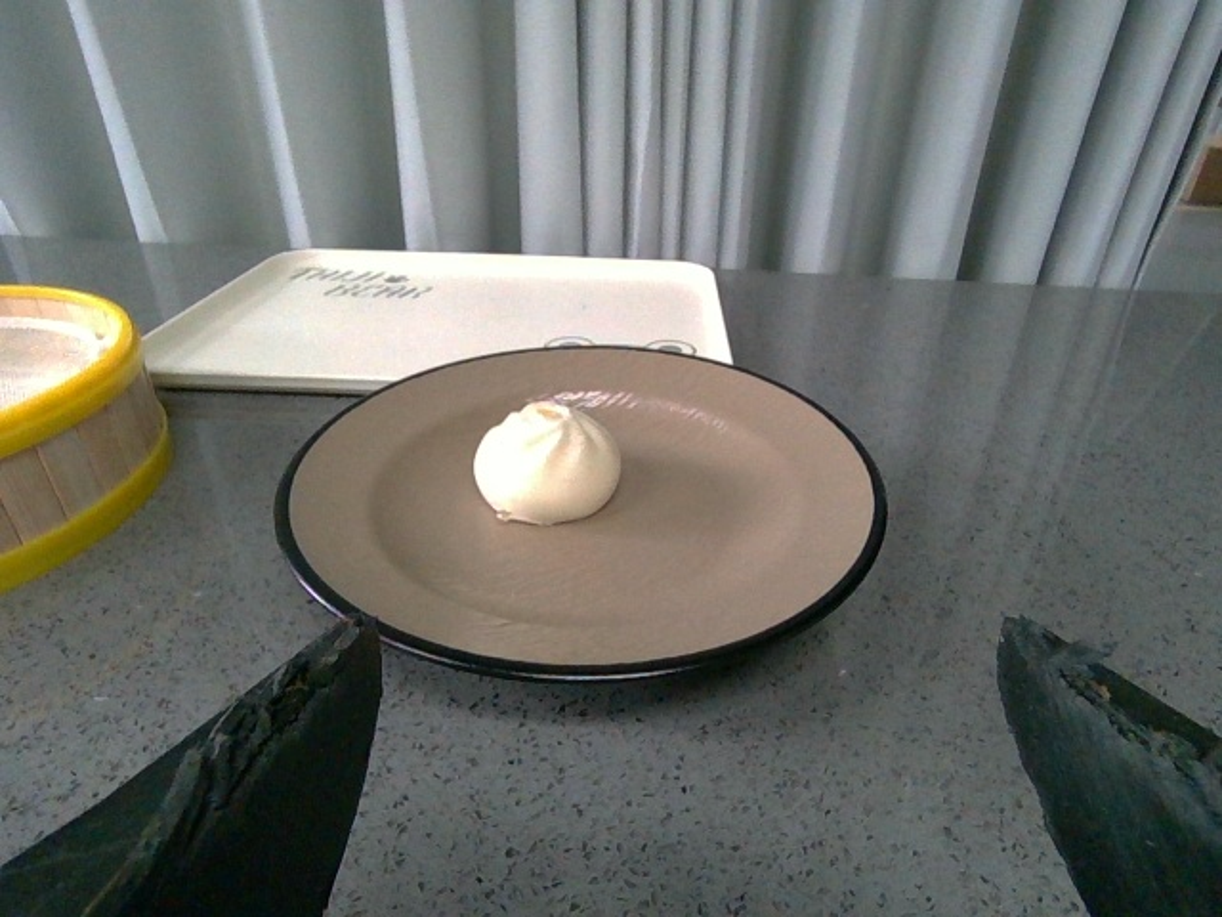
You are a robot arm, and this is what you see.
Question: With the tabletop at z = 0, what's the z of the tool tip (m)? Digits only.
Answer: 0.125

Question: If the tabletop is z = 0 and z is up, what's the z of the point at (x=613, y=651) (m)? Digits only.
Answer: 0.046

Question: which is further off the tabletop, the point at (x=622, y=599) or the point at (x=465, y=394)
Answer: point at (x=465, y=394)

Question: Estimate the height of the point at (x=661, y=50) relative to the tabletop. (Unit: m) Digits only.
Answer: 0.182

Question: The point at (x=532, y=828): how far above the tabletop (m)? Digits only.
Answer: 0.000

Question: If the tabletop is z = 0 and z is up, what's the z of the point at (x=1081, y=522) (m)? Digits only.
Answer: 0.000

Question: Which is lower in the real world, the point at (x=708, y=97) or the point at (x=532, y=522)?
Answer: point at (x=532, y=522)

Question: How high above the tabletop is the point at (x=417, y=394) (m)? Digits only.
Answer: 0.048

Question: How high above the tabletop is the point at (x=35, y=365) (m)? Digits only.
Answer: 0.035

